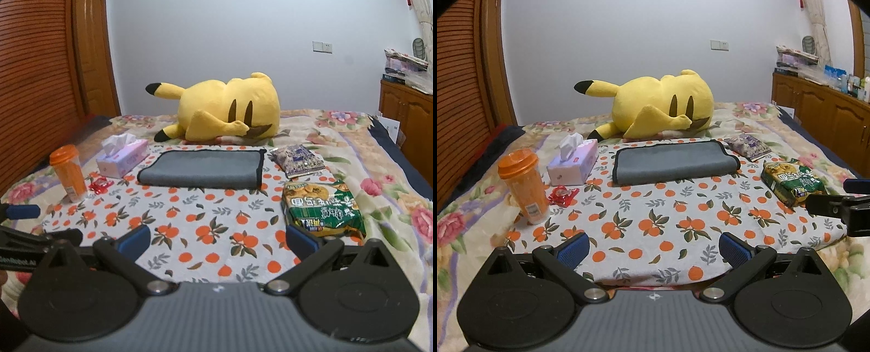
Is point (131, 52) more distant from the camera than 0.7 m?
Yep.

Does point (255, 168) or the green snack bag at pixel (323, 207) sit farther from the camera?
Point (255, 168).

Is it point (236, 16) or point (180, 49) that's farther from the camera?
Point (180, 49).

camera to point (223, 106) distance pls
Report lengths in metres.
0.70 m.

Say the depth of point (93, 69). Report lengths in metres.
1.50 m.

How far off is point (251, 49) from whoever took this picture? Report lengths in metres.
1.47 m.

